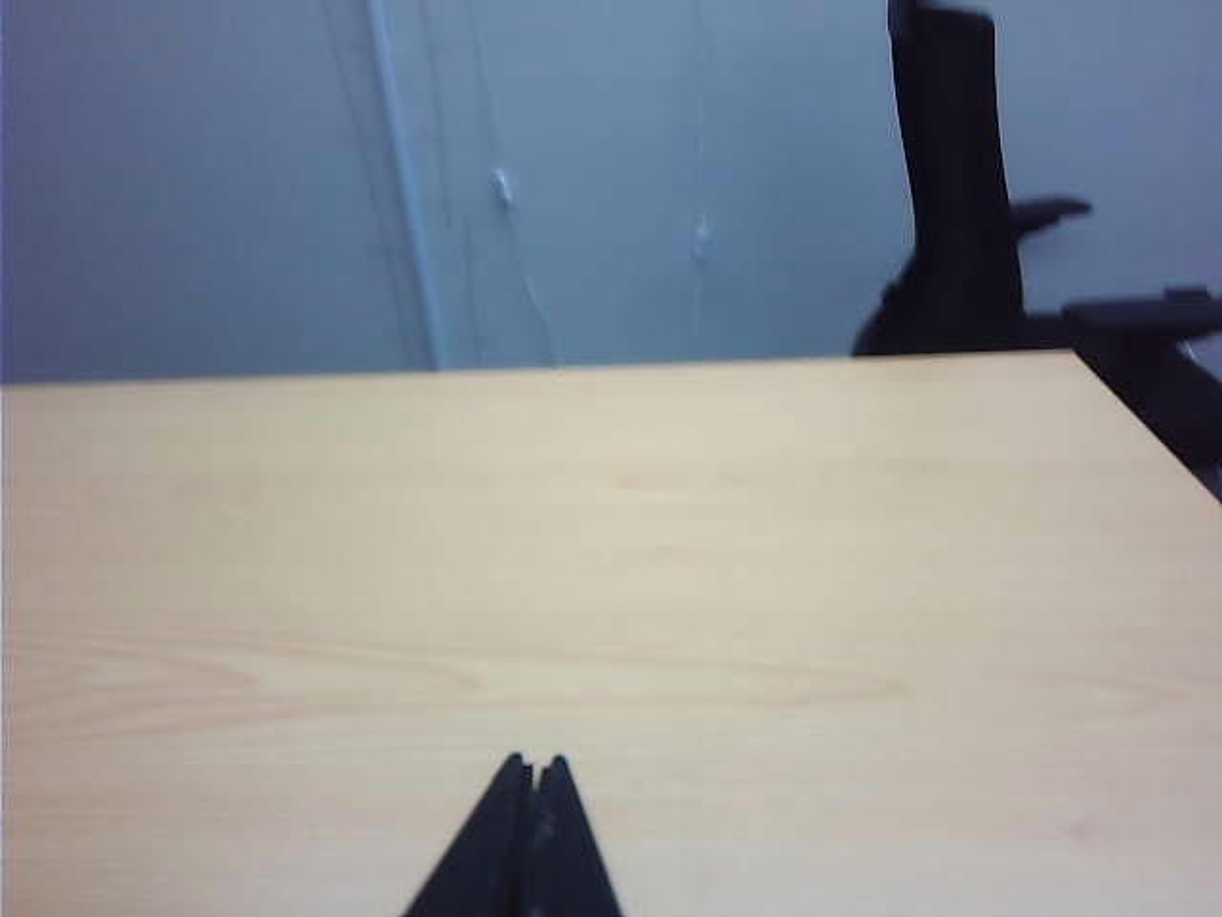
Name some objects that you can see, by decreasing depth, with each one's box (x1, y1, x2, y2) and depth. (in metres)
black office chair: [853, 0, 1090, 355], 1.373 m
black office chair: [1064, 288, 1222, 501], 1.206 m

